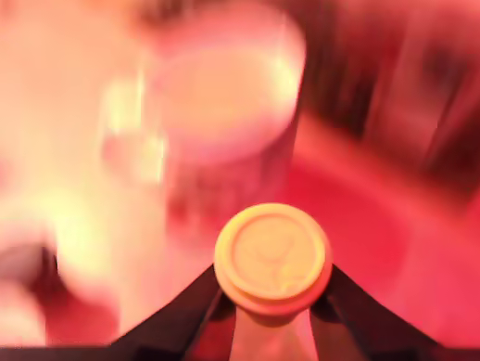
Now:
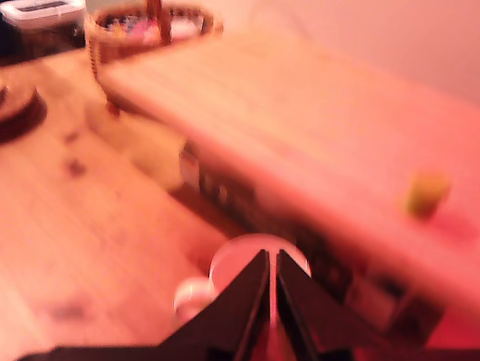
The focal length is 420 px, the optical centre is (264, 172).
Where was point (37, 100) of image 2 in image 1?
out of view
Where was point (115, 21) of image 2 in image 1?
out of view
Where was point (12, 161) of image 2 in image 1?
out of view
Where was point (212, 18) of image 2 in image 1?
out of view
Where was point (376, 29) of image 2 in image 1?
out of view
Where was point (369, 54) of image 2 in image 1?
out of view
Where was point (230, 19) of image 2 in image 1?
out of view
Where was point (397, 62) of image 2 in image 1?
out of view
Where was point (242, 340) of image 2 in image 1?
on the gripper
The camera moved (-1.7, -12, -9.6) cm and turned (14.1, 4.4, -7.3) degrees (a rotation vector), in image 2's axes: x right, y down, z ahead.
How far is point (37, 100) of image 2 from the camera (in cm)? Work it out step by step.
Match in image 1: out of view, so can't triangulate
Depth ≈ 68.6 cm
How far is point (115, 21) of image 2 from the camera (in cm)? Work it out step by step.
Match in image 1: out of view, so can't triangulate
Depth ≈ 69.0 cm
